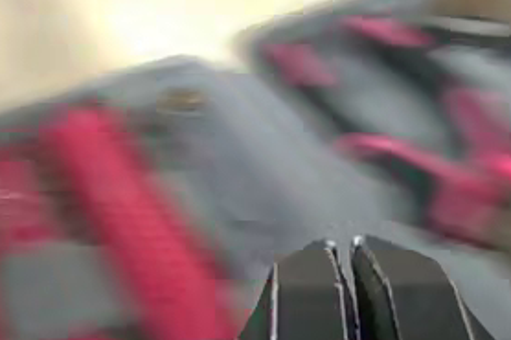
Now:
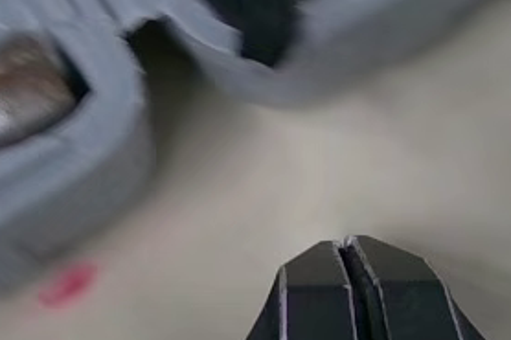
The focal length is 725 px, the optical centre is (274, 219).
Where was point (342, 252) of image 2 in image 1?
on the gripper
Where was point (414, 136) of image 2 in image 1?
out of view
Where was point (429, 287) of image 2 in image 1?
on the gripper
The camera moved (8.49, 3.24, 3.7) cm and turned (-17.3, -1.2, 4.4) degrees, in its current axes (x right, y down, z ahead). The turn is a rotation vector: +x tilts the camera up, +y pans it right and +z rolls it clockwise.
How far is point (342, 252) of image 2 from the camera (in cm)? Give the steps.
Same point in image 1: it moves with the camera, so can't triangulate
Depth ≈ 10.1 cm
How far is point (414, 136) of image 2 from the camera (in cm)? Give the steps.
Same point in image 1: out of view, so can't triangulate
Depth ≈ 11.2 cm
